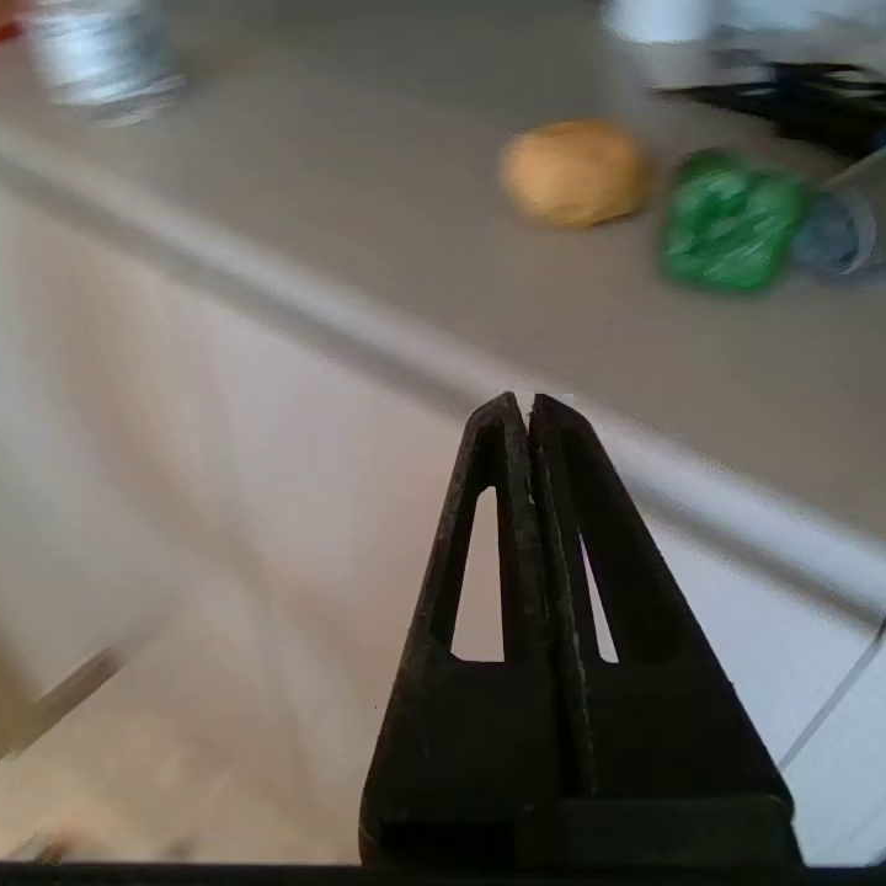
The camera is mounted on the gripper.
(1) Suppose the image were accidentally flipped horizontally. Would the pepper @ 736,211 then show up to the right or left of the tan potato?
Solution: Left
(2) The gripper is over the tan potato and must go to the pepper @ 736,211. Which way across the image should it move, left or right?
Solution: Right
